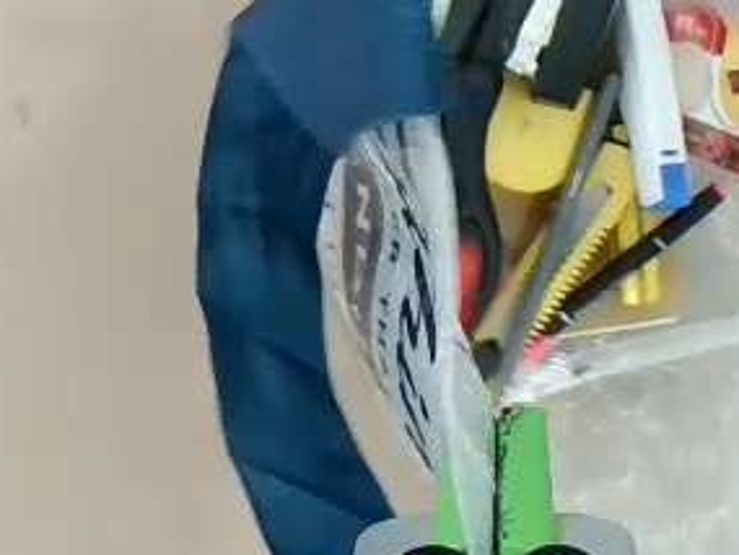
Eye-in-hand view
- Hey, which is nearer the camera, the spot at x=112, y=76 or the spot at x=221, y=548?
1: the spot at x=221, y=548 2: the spot at x=112, y=76
- 2
- From this vantage point, how far off is the spot at x=110, y=112?
1: 39.0 cm 2: 64.2 cm 3: 23.7 cm
- 1
- Distance from the spot at x=53, y=32 to the spot at x=195, y=9?
1: 10.7 cm 2: 6.4 cm 3: 17.7 cm 4: 29.6 cm
- 2
- Depth estimate for the spot at x=195, y=9, please.
1: 38.0 cm 2: 20.3 cm
- 1
- Find the distance between the spot at x=63, y=260 and the camera.
1: 22.9 cm 2: 40.7 cm 3: 12.9 cm
- 2
- how far between the spot at x=221, y=548 and the spot at x=110, y=112
1: 21.2 cm 2: 99.1 cm 3: 35.4 cm 4: 59.2 cm
- 1
